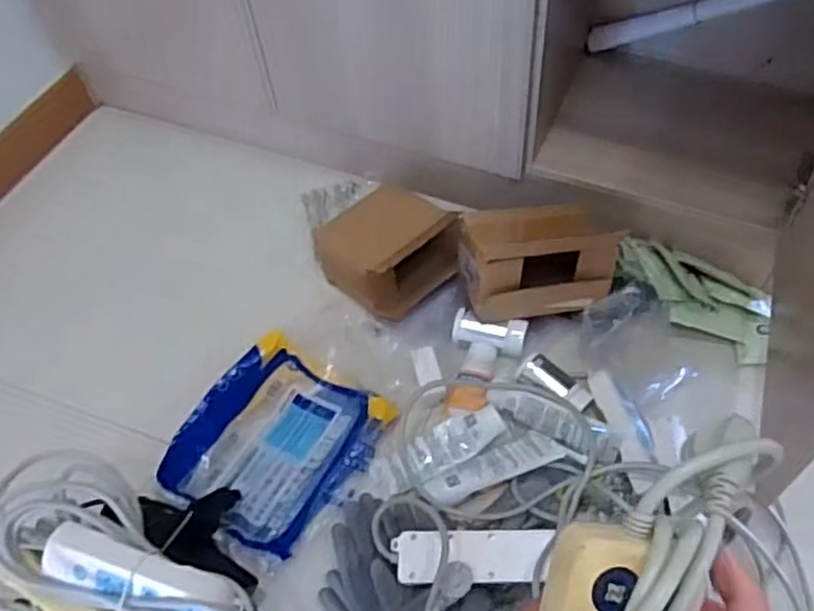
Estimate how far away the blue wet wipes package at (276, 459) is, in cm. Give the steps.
Endpoints: (340, 383), (231, 538)
Physical span ≈ 22.5 cm
Span in pixels = √((340 - 231)² + (538 - 383)²) = 189 px
Focal length ≈ 720 px
Depth = focal length · physical span / span in pixels = 720 · 22.5 / 189 = 85.7 cm
